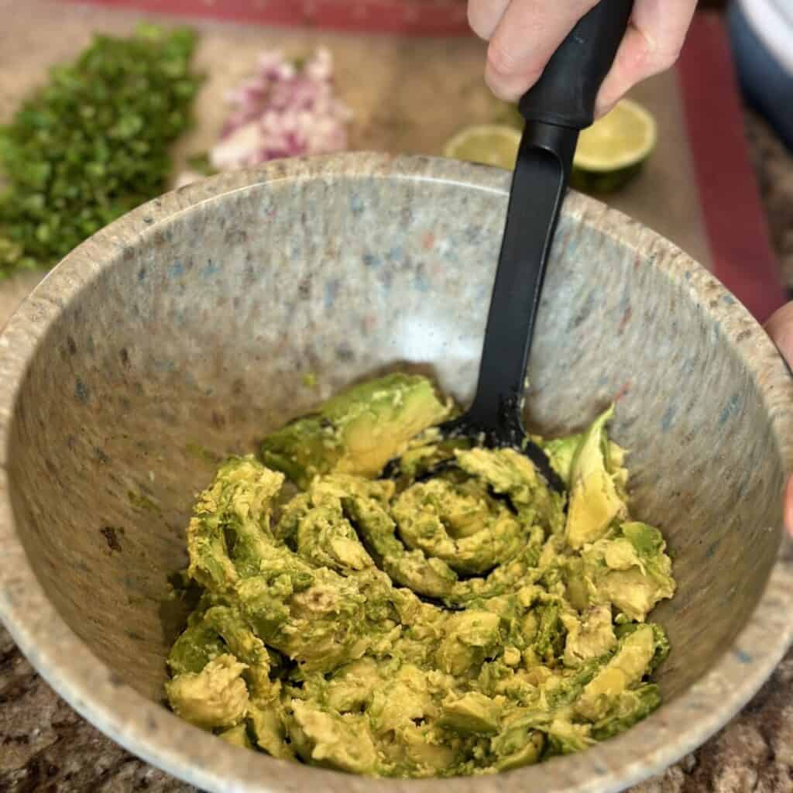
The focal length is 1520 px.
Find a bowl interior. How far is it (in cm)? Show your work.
Pixel: (353, 320)
Endpoints: (20, 392), (753, 386)
Apparent size = √((753 − 20)² + (392 − 386)²) = 733 px
True size ≈ 25.7 cm
Depth = focal length × true size / apparent size = 1520 × 25.7 / 733 = 53.3 cm
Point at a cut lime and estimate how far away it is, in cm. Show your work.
Pixel: (614, 149)
Endpoints: (579, 189), (646, 109)
Apparent size = √((646 − 579)² + (189 − 109)²) = 104 px
True size ≈ 4.9 cm
Depth = focal length × true size / apparent size = 1520 × 4.9 / 104 = 71.6 cm
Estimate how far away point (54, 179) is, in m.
0.687
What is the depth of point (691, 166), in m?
0.738
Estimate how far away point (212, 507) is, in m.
0.507
